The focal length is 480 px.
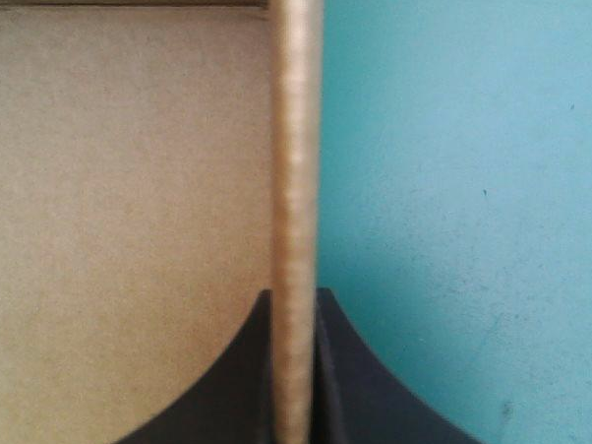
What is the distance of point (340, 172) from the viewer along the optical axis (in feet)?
1.292

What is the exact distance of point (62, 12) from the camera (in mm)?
151

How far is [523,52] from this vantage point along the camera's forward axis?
37.5cm

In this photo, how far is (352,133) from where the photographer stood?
0.399 metres

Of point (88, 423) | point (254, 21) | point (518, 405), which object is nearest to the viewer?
point (254, 21)

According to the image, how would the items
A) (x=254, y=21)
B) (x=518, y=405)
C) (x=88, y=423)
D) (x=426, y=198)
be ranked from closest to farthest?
(x=254, y=21) → (x=88, y=423) → (x=518, y=405) → (x=426, y=198)

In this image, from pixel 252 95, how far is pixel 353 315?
24.3cm

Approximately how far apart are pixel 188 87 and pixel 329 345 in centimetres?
10.0

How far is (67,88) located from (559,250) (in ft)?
1.041

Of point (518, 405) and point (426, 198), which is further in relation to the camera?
point (426, 198)

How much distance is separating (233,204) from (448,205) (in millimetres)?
244

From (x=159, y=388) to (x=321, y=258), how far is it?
0.735 ft

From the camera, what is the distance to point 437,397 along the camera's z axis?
0.336 metres

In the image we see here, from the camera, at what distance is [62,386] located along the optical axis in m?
0.170

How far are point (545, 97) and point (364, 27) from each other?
0.519 feet

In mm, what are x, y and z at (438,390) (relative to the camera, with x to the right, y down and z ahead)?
(96, 113, 337)

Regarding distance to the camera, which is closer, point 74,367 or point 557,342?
point 74,367

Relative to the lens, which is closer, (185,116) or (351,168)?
(185,116)

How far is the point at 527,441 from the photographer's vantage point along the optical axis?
1.037ft

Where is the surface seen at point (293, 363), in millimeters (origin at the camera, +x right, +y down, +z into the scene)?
(0, 23, 79)

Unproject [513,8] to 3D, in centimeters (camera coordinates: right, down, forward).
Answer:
(17.4, -17.1, 38.5)

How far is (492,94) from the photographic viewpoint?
0.374 meters

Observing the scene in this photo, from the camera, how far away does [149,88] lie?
6.09 inches
